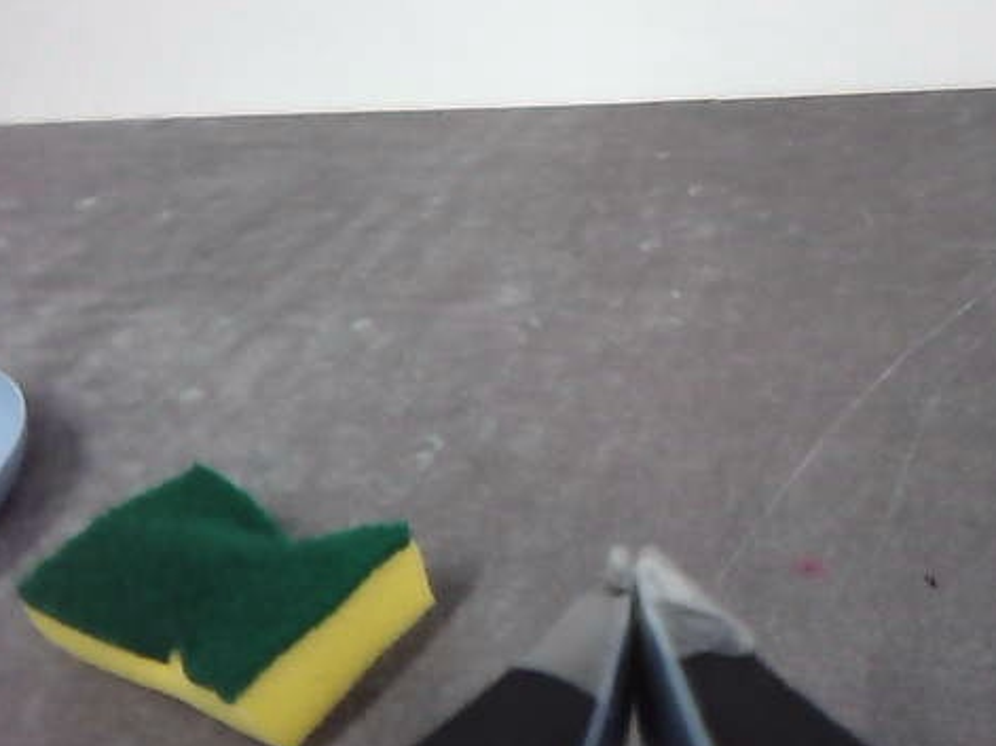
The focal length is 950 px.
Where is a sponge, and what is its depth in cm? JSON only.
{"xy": [185, 594], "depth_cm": 27.6}
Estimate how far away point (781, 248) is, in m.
0.518
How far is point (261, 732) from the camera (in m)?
0.259
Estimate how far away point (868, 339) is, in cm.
42.9
